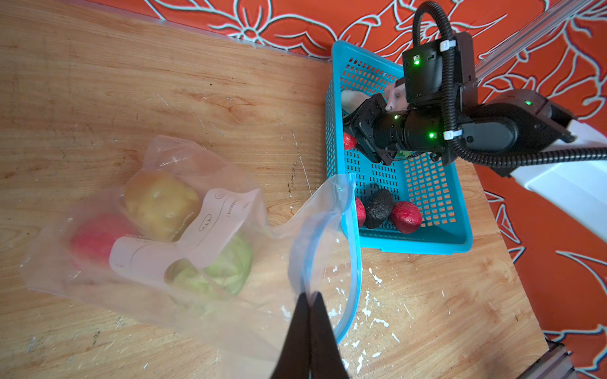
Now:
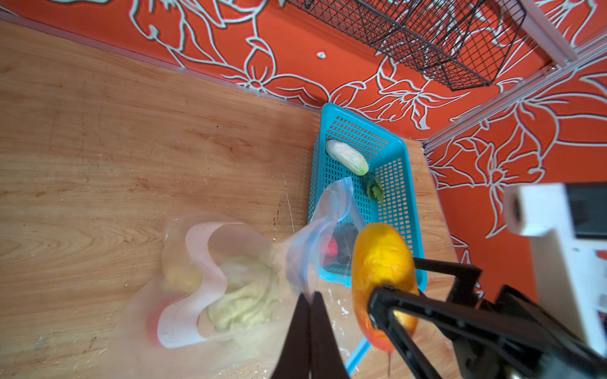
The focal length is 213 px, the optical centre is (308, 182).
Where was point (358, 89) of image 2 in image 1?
[371, 26]
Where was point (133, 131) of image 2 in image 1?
[112, 96]
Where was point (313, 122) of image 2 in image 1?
[321, 73]
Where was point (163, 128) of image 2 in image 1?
[148, 90]
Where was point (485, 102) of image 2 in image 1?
[523, 27]
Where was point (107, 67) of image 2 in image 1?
[70, 21]
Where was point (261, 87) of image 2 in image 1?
[256, 37]
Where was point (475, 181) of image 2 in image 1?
hidden
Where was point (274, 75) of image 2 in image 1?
[271, 18]
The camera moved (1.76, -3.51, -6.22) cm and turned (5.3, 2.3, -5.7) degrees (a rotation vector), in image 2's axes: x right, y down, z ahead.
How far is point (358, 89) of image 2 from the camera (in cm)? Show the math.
Match in image 1: (371, 26)
Lens distortion: small, but non-square pixels can throw off triangulation
Estimated depth ≈ 59.4 cm
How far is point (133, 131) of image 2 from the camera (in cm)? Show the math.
Match in image 1: (112, 96)
Lens distortion: small
Without the rotation = (112, 96) rotated by (-5.3, -2.3, 5.7) degrees = (112, 96)
Shift in y = 96 - 131 = -35 px
Pixels from centre = 96 - 182 = -86 px
Depth = (focal length · move down - pixels from centre · move ahead) / shift = (213 · (-3.51) - (-86) · (-6.22)) / (-35) = (-747.63 - 534.92) / (-35) = -1282.55 / (-35) = 36.6 cm
